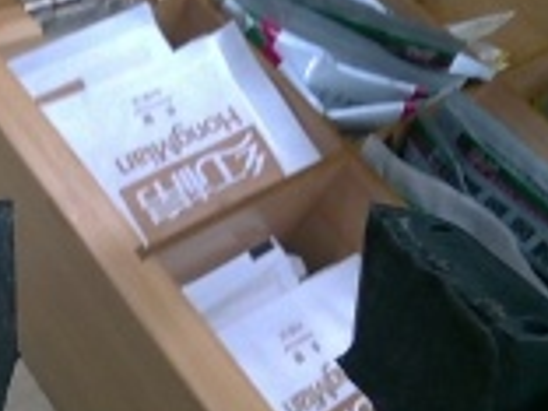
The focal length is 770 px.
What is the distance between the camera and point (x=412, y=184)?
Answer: Approximately 203 mm.
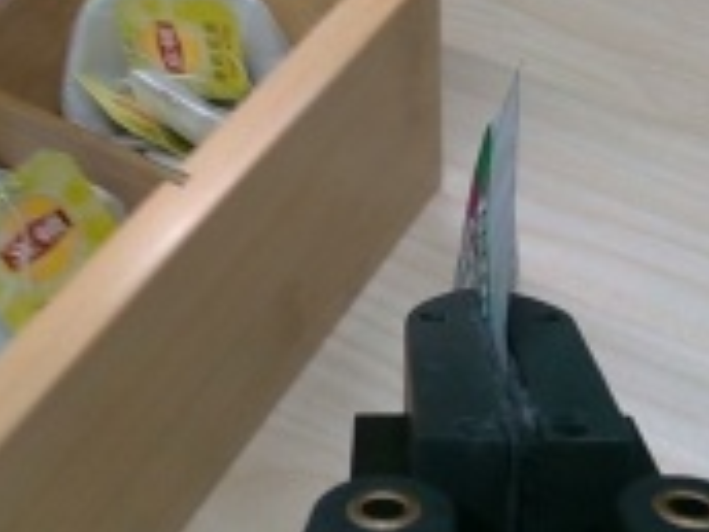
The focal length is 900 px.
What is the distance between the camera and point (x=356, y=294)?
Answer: Approximately 240 mm.
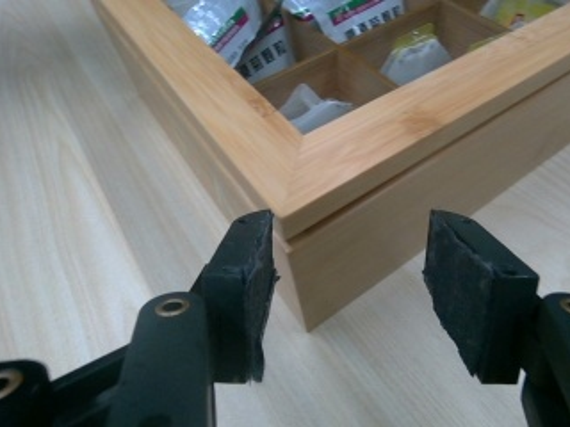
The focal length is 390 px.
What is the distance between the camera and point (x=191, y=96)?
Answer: Approximately 142 mm.
